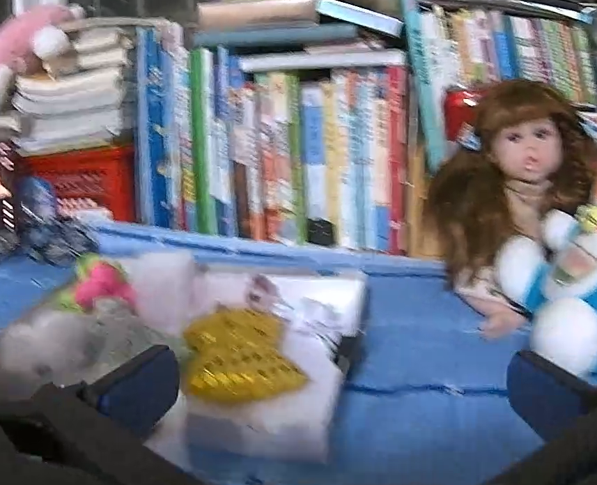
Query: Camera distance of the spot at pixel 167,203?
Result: Close to 69 cm.
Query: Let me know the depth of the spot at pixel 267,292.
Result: I'd estimate 47 cm.
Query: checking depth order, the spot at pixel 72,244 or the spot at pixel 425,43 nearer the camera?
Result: The spot at pixel 425,43.
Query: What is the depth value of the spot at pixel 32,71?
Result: 67 cm or so.
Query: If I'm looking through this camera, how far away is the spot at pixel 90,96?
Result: 63 cm.
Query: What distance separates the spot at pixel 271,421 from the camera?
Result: Somewhere near 32 cm.
